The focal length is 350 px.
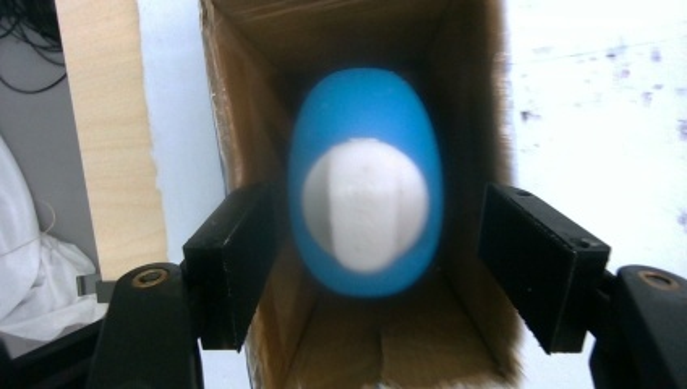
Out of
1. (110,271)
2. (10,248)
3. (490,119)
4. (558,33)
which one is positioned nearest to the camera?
(490,119)

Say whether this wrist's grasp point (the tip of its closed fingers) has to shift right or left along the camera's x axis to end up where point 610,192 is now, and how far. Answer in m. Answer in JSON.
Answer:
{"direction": "right", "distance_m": 0.196}

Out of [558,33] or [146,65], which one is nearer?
[558,33]

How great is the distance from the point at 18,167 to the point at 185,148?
49.36 inches

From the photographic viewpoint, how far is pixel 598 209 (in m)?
0.27

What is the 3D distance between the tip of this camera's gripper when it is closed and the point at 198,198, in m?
0.25

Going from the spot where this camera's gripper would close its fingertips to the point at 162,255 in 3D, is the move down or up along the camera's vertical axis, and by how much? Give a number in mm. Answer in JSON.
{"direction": "down", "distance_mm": 49}

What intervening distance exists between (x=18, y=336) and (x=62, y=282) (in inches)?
8.79

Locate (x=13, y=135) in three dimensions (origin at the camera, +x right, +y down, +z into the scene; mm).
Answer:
(-1085, -196, 1148)

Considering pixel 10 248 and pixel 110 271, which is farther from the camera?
pixel 10 248

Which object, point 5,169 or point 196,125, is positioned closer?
point 196,125

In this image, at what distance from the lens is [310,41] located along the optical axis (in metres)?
0.18

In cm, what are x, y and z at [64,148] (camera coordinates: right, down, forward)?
(-91.0, -15.1, 113.3)

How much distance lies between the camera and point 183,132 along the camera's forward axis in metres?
0.31

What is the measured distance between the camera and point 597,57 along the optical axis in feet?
0.87

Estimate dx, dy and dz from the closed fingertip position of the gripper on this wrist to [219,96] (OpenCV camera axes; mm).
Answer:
(-58, -46, 24)

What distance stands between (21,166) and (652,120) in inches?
61.72

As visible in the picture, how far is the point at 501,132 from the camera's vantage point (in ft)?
0.42

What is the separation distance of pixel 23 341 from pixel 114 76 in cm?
126.7

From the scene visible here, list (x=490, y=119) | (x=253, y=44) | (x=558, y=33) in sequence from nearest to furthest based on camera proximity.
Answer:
(x=490, y=119) → (x=253, y=44) → (x=558, y=33)

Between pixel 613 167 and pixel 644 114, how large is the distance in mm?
45

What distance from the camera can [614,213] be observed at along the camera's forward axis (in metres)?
0.27

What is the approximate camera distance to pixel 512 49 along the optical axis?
0.882ft

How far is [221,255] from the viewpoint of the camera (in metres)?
0.07

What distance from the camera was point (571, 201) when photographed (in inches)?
10.69

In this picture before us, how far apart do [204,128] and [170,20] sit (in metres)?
0.10

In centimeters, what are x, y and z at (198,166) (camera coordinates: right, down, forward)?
(-12.9, -2.6, 31.2)
